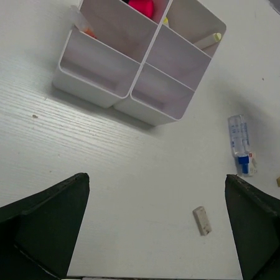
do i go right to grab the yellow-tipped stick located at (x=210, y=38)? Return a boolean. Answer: True
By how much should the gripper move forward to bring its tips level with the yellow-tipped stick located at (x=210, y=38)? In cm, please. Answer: About 28.4 cm.
